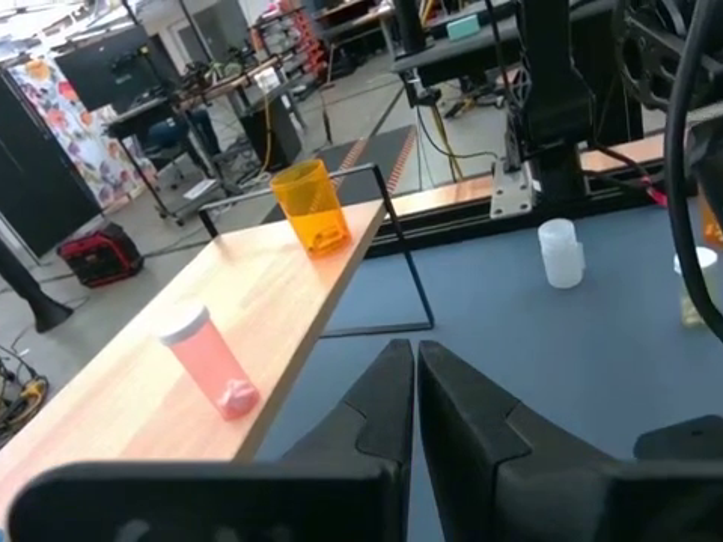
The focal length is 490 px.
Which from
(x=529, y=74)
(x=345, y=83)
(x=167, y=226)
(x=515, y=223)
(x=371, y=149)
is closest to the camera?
(x=529, y=74)

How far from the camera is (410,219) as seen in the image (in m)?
0.673

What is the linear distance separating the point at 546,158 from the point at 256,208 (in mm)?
3132

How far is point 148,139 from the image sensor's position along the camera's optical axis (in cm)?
363.5

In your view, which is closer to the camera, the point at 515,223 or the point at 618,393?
the point at 618,393

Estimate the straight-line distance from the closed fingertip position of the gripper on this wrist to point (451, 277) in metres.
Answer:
0.450

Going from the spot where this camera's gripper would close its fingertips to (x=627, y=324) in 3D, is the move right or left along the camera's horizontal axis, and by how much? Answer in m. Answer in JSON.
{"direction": "right", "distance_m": 0.209}

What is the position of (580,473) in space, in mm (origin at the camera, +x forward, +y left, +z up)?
(40, -18, -17)

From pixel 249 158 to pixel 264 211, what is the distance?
2.932 feet

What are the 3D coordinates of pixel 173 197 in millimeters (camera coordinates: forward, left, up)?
(4023, 1537, 599)

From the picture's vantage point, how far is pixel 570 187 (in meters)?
0.548

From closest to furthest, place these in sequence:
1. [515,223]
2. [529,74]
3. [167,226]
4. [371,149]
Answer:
[529,74], [515,223], [371,149], [167,226]

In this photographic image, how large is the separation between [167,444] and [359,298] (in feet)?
1.139

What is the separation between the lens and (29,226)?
3.551 metres

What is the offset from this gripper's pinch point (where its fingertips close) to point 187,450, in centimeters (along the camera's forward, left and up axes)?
(13.8, 10.0, -7.1)

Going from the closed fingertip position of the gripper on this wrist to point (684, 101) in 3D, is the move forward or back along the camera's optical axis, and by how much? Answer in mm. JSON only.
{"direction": "forward", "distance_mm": 59}

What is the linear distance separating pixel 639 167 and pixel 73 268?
3.622 m

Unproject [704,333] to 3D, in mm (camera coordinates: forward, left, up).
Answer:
(363, -261, -48)

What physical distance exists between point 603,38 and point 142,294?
289.8 cm

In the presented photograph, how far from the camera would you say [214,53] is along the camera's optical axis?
12.544 ft

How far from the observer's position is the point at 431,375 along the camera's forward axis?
0.085m

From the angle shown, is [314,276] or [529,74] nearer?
[314,276]

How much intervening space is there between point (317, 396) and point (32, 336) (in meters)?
3.349

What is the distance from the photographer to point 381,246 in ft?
2.131

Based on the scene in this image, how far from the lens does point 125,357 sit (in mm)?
358

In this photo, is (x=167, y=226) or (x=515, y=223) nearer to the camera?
(x=515, y=223)

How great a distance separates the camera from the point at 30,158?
11.876 ft
